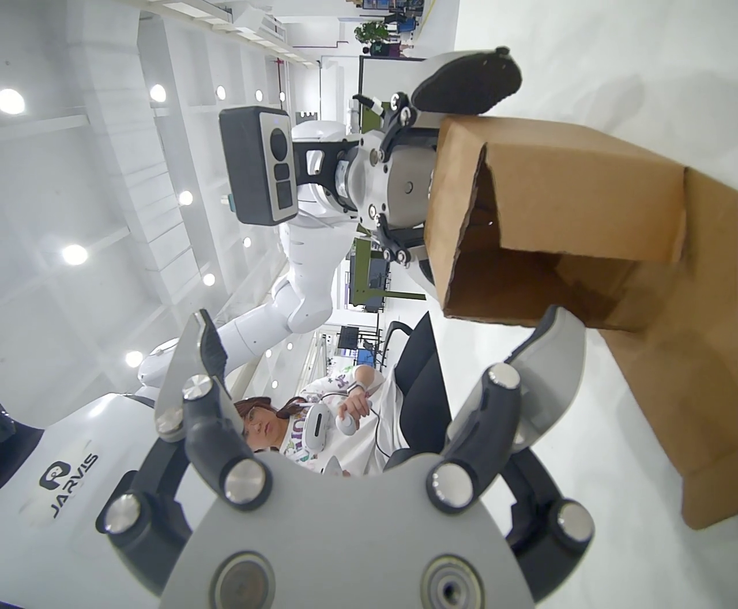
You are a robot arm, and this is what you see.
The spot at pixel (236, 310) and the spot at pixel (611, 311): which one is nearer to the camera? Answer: The spot at pixel (611, 311).
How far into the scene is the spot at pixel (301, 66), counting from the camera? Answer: 5.65 m.
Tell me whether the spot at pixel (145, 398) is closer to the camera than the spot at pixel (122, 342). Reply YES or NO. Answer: YES.
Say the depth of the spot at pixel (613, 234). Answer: 0.09 m.
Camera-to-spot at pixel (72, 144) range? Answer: 3.20 m.
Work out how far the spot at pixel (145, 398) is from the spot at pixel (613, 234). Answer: 0.60 m.
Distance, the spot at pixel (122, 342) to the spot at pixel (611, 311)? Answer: 5.27 m.
